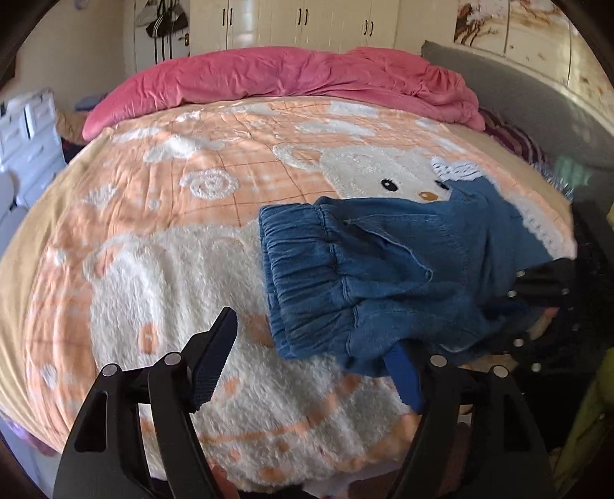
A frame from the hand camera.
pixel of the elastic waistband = (299, 261)
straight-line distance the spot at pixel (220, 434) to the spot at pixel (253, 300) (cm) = 9.8
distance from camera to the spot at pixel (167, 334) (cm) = 13.7
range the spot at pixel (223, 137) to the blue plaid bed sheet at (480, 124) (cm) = Not in the image.
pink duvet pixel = (292, 81)
